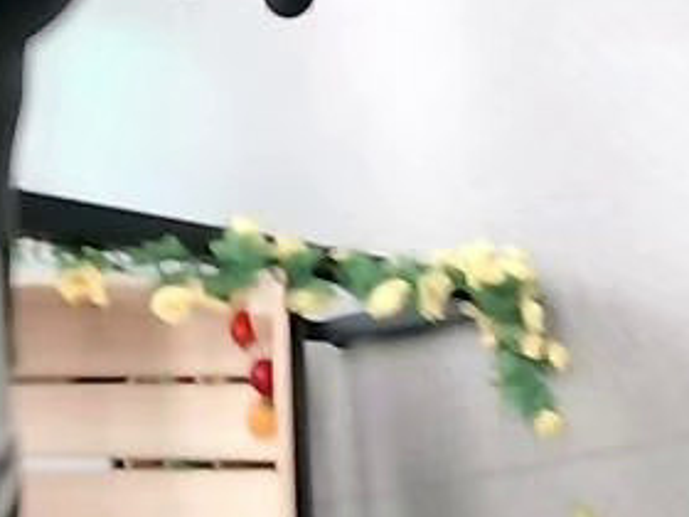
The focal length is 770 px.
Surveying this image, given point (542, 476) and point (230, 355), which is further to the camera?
point (542, 476)

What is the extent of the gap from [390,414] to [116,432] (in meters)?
0.343

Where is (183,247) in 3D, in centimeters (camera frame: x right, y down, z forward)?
(-12.3, -0.7, 58.8)

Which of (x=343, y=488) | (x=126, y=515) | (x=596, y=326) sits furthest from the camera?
(x=343, y=488)

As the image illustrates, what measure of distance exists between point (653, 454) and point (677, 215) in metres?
0.198

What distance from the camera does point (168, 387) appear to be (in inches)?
27.27

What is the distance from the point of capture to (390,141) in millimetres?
970

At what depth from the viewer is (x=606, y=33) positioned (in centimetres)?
78.7

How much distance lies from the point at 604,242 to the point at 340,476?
415 millimetres

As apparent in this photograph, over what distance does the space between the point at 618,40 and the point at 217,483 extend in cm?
54.8

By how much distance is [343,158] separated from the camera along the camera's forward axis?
1.027 metres

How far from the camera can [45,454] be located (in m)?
0.682

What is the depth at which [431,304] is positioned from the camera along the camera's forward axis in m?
0.662

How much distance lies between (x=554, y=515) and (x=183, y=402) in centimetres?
34.6

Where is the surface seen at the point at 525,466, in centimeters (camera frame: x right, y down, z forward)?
(16.1, 19.0, 79.9)

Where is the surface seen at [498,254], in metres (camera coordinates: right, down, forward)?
(0.131, -0.005, 0.725)

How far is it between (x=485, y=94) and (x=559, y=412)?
0.332 metres

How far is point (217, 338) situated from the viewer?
70.0 centimetres

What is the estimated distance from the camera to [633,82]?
764mm

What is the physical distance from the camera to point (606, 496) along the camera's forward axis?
0.744m

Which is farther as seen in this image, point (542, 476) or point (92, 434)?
point (542, 476)

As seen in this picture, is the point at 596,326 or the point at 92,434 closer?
the point at 92,434

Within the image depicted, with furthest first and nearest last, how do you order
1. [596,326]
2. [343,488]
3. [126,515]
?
[343,488] → [596,326] → [126,515]
